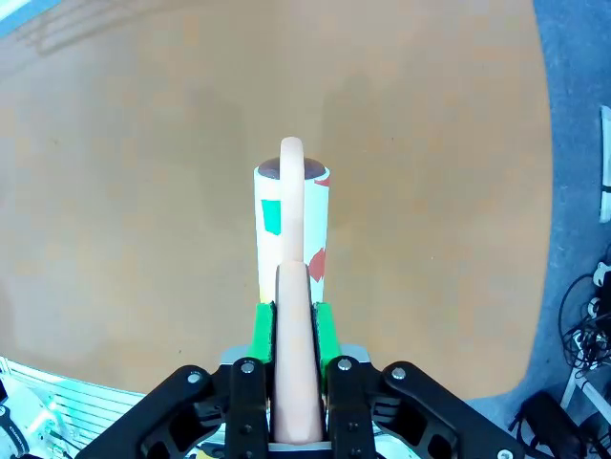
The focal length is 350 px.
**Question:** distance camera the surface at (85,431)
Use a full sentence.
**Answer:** The distance between the camera and the surface at (85,431) comes out to 62.6 cm.

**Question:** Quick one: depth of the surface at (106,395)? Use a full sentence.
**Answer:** The estimated depth of the surface at (106,395) from the camera is 57.1 cm.

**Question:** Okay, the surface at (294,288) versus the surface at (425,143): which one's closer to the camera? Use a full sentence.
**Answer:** Between the surface at (294,288) and the surface at (425,143), the one closer to the camera is the surface at (294,288).

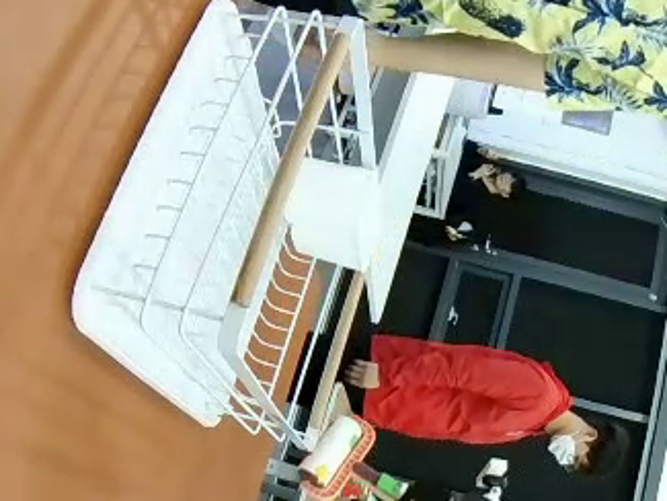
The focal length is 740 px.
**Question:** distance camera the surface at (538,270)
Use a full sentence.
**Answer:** The distance between the camera and the surface at (538,270) comes out to 380.3 cm.

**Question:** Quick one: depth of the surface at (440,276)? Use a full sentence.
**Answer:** The estimated depth of the surface at (440,276) from the camera is 389.2 cm.

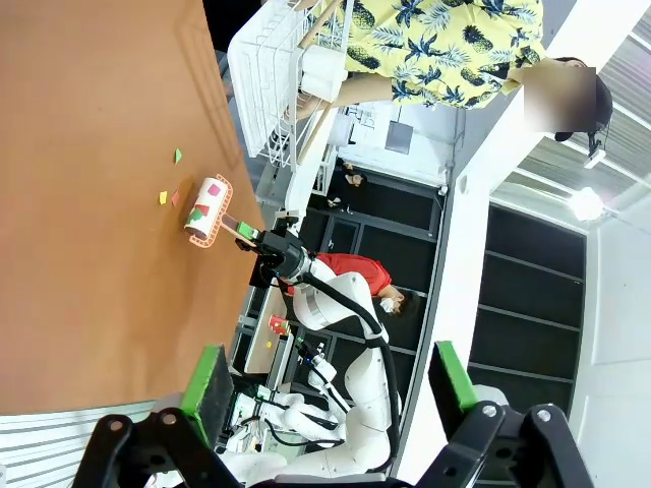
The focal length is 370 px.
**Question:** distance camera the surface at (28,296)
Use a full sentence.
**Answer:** The distance between the camera and the surface at (28,296) comes out to 28.1 cm.

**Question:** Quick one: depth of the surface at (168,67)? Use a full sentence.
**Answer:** The estimated depth of the surface at (168,67) from the camera is 43.3 cm.

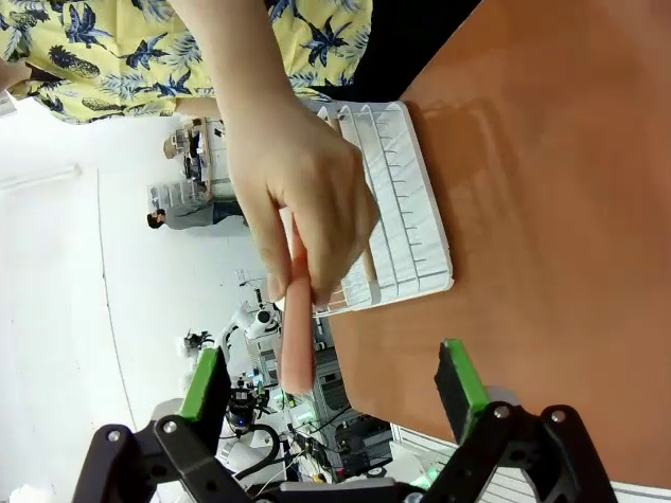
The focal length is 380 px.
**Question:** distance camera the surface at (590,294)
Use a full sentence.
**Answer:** The distance between the camera and the surface at (590,294) comes out to 33.9 cm.

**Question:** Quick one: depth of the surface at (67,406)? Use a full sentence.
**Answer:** The estimated depth of the surface at (67,406) from the camera is 416.8 cm.

